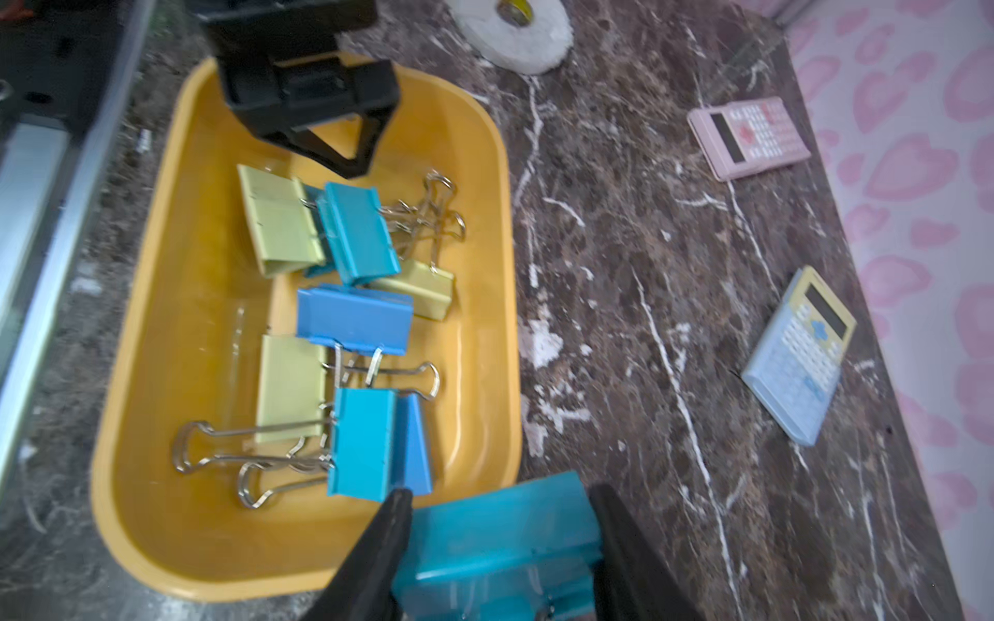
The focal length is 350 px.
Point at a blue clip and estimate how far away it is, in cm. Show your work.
Position in the image: (360, 320)
Edges: (298, 312), (410, 328)
Size in the image = sqrt((410 - 298)^2 + (328 - 312)^2) = 113 px
Real size: about 5.8 cm
Distance from the camera = focal length * real size / size in the image = 350 * 5.8 / 113 = 18.0 cm
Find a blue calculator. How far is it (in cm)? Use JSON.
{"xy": [795, 363], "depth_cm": 32.0}
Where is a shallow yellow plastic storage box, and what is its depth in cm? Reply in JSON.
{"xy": [208, 550], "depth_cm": 14.4}
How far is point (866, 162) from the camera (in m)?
0.447
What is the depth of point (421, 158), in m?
0.254
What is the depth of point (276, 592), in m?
0.130
